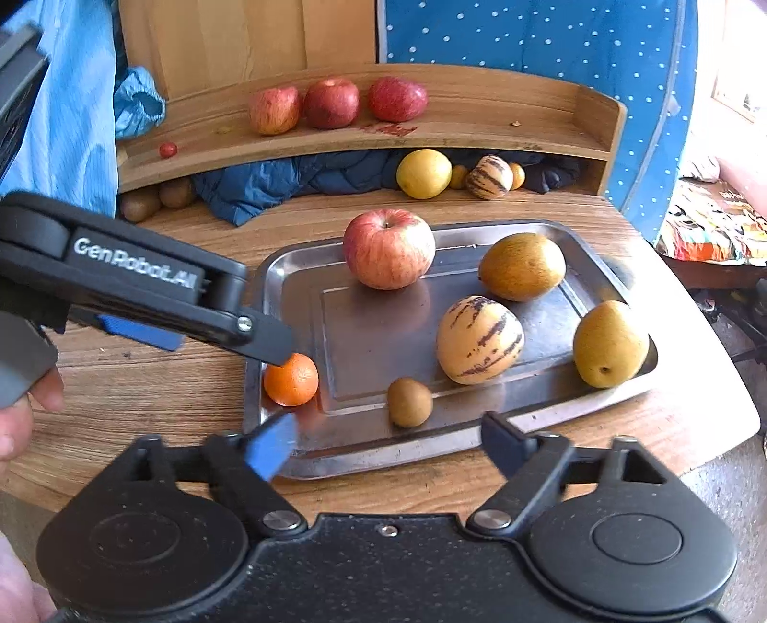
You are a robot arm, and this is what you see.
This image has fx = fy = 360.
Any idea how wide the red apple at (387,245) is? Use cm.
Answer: 6.7 centimeters.
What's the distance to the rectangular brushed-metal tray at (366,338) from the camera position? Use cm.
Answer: 25.1 centimeters.
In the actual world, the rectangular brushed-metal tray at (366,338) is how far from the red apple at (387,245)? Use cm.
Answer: 6.6 centimeters.
